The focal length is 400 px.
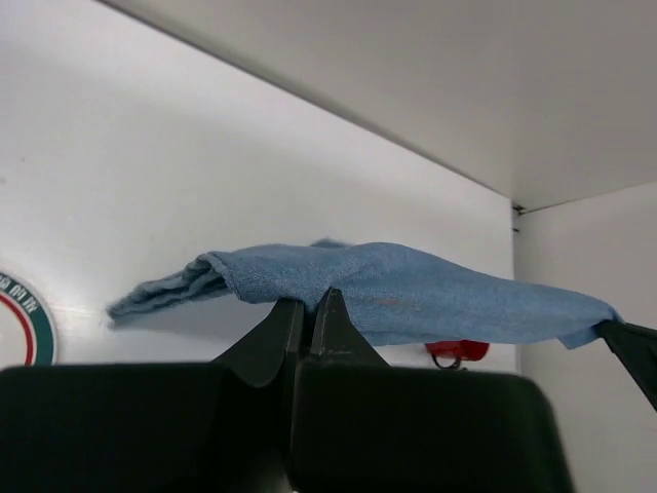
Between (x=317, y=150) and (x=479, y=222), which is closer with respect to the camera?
(x=317, y=150)

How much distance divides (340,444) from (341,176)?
703 mm

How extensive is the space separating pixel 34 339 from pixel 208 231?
237 millimetres

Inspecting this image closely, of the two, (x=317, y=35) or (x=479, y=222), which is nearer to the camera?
(x=317, y=35)

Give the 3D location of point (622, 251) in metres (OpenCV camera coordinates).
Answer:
(0.608, 0.002, 0.825)

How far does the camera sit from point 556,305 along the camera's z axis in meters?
0.28

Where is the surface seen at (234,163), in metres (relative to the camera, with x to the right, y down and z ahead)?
(-0.142, -0.131, 0.611)

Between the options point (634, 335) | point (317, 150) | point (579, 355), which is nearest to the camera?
point (634, 335)

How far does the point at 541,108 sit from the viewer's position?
646 millimetres

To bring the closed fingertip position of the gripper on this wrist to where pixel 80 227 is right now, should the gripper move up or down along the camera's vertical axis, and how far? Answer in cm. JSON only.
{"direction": "up", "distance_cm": 4.4}

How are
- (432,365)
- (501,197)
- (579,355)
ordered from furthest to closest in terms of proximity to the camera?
1. (501,197)
2. (579,355)
3. (432,365)

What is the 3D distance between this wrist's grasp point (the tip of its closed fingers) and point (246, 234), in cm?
46.7

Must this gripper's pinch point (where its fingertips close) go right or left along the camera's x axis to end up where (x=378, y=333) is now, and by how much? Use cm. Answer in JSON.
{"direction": "right", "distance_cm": 2.7}

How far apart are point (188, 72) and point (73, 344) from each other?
0.41 m

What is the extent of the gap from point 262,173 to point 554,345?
0.73 metres

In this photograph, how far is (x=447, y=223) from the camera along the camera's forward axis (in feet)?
2.78

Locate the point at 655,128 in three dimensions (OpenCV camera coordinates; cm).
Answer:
(53.3, -19.8, 65.0)

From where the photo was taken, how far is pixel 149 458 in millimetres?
30

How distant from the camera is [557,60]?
543 millimetres

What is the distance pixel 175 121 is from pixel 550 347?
0.87 meters

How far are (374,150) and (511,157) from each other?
28.1 centimetres

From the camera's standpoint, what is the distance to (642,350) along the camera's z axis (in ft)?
1.06

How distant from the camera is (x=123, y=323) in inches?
19.27

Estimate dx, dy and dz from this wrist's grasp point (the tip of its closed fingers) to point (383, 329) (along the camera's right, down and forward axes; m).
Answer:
(0.029, 0.016, 0.017)

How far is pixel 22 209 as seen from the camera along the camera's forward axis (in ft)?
1.50

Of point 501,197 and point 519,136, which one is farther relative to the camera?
point 501,197

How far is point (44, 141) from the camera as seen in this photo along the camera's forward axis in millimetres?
482
